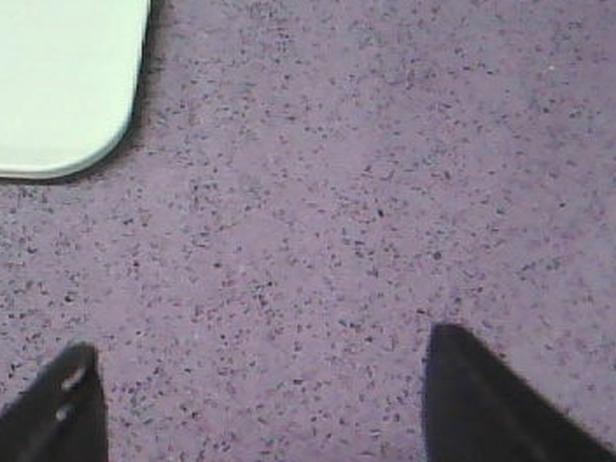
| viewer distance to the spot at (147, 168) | 34.0cm. |
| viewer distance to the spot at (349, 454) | 29.0cm. |
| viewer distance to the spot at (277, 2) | 39.0cm. |
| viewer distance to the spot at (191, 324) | 30.8cm. |
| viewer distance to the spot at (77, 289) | 31.2cm. |
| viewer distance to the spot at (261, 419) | 29.4cm. |
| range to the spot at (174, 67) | 36.7cm. |
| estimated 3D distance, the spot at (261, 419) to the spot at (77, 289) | 8.1cm. |
